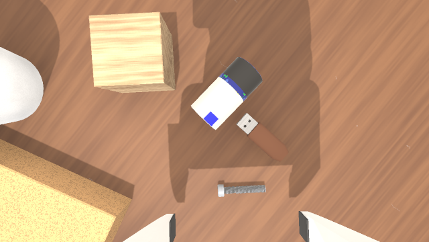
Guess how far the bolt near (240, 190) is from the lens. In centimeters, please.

17.1 cm

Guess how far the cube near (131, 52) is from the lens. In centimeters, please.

13.0 cm

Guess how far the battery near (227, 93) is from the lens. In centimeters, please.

14.8 cm

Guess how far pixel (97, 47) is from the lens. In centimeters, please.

13.0 cm

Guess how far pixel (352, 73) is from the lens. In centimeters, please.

17.5 cm

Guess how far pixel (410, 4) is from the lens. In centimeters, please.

17.4 cm

